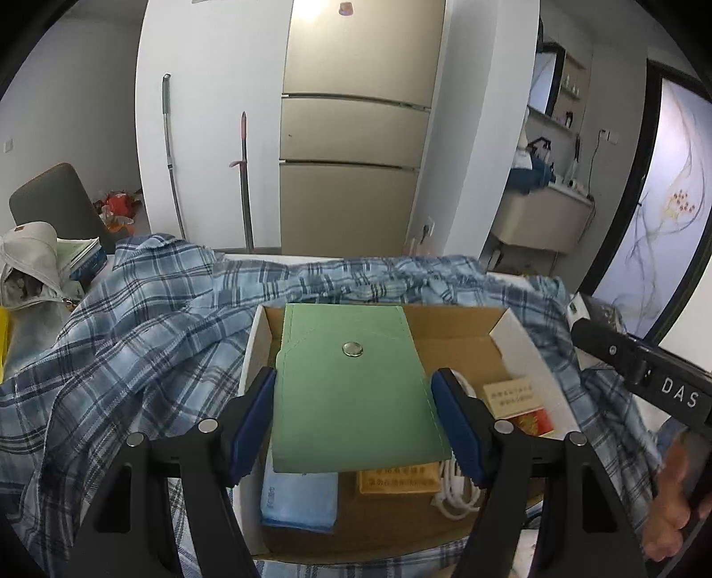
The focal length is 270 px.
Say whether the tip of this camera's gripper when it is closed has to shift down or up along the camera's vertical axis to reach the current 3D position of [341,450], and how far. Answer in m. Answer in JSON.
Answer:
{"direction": "down", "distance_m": 0.020}

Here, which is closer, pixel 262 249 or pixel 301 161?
pixel 301 161

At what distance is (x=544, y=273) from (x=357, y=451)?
240.2 cm

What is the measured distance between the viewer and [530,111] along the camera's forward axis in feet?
3.803

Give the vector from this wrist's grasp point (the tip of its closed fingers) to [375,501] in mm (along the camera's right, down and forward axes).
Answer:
(13, 95, 11)

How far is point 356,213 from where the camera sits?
40.78 inches

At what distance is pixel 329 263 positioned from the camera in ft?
1.095

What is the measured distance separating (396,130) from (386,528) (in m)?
1.035

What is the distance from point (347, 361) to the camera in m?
0.117

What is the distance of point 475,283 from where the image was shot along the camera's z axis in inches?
13.39

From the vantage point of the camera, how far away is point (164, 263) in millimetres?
270

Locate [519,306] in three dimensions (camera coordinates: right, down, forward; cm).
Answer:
(20.9, 0.8, 30.6)

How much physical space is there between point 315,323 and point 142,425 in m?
0.156

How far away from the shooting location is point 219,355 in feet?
0.701

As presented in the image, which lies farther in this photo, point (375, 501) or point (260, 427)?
point (375, 501)

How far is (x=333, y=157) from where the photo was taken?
87.7cm

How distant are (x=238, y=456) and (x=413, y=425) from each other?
6.6 cm

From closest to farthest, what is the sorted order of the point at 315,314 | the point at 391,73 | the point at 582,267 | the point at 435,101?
the point at 315,314
the point at 391,73
the point at 435,101
the point at 582,267

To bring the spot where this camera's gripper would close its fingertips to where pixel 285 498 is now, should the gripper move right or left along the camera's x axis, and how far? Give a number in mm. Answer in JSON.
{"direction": "left", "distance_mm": 38}

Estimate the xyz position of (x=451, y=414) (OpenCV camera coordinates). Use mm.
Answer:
(33, 39, 85)

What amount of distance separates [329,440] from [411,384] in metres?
0.042

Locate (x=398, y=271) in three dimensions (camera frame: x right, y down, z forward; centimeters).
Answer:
(5.2, -3.4, 33.0)

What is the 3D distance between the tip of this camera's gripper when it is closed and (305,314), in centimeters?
3.8

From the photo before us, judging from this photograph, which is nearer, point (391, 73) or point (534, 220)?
point (391, 73)

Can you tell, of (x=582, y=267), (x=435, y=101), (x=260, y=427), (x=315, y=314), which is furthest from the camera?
(x=582, y=267)

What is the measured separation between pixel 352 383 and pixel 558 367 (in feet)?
0.894

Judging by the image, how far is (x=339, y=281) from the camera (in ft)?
0.980
